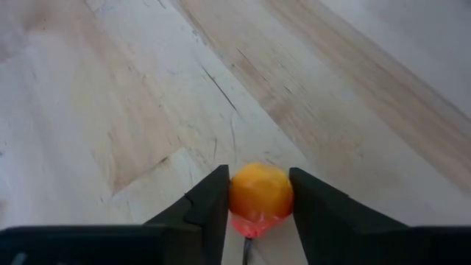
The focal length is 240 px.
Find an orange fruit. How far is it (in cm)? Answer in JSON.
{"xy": [260, 190], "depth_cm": 9.2}
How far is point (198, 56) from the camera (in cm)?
14.3
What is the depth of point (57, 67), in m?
0.150
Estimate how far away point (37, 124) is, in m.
0.138
